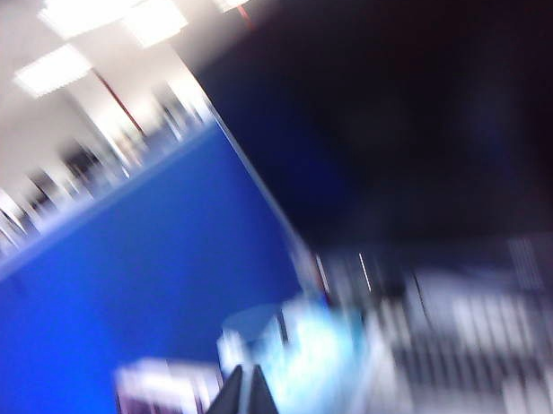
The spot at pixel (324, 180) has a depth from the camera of 53.5 centimetres.
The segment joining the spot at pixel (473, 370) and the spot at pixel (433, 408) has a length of 6.9 centimetres.
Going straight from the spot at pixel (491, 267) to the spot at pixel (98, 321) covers 66.2 centimetres.
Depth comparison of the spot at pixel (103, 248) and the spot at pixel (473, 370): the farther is the spot at pixel (103, 248).
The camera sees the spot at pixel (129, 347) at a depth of 73.4 centimetres.
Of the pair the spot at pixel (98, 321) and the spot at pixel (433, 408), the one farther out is the spot at pixel (98, 321).
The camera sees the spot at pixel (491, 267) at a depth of 65.4 centimetres.
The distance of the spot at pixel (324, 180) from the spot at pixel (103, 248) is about 42.2 centimetres.
